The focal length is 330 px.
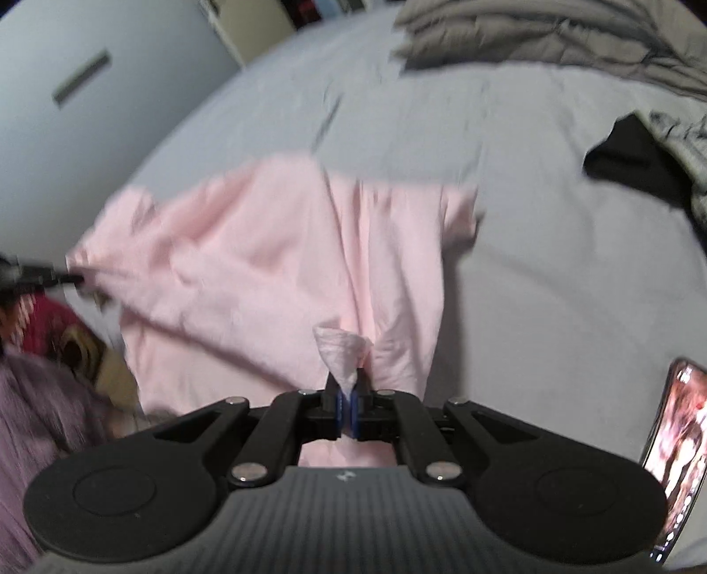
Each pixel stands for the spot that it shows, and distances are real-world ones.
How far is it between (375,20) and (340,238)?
122.5cm

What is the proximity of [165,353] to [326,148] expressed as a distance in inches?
14.47

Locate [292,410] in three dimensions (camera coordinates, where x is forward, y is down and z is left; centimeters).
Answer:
(8.4, 3.0, 1.5)

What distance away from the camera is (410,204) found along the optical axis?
0.905 feet

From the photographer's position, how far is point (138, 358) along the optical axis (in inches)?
14.41

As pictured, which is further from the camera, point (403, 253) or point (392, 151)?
point (392, 151)

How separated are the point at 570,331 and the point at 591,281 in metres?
0.052

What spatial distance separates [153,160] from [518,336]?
1120 mm

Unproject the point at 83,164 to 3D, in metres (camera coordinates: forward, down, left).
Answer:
(1.264, -0.721, 1.430)

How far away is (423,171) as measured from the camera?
1.214 feet

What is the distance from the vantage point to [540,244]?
26.2cm

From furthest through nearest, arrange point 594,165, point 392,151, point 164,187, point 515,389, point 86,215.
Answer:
1. point 86,215
2. point 164,187
3. point 392,151
4. point 594,165
5. point 515,389

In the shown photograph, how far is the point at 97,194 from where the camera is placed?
4.560ft

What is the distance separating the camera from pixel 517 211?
11.38 inches

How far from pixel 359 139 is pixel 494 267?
0.985ft

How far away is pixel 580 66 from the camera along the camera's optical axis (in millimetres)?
385

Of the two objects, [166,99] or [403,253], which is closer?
[403,253]

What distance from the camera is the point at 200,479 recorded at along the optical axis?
51mm

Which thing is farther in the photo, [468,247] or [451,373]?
[468,247]

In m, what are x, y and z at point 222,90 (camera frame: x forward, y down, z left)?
(1.058, -0.816, 0.490)

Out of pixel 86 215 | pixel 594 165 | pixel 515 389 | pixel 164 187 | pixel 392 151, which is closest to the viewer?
pixel 515 389

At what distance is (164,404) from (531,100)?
636 mm

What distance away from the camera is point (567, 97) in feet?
1.170
